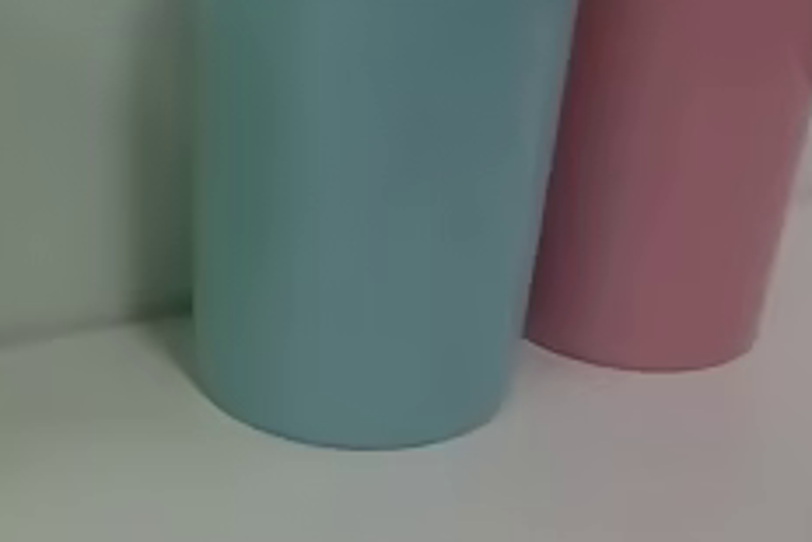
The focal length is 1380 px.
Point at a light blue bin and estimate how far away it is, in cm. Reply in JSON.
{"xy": [379, 99], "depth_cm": 52.3}
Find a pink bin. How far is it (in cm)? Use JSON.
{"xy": [698, 47], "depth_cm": 61.7}
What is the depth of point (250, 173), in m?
0.550
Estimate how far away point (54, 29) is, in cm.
58.3
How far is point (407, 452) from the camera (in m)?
0.599
